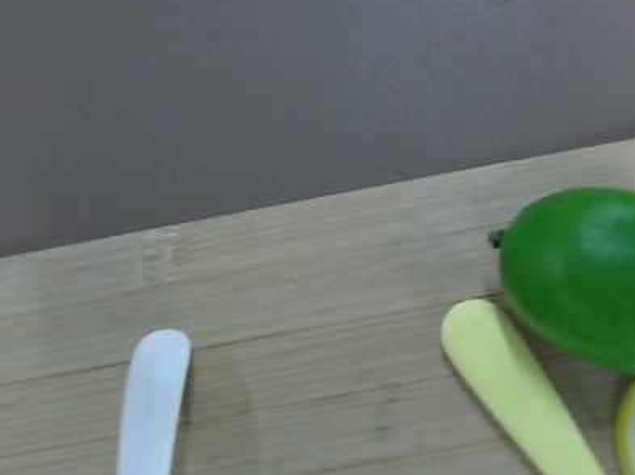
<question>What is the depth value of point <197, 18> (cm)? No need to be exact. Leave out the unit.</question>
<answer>28</answer>
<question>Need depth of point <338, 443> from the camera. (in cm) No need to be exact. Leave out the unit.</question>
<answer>24</answer>
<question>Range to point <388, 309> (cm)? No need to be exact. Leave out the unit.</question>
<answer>24</answer>
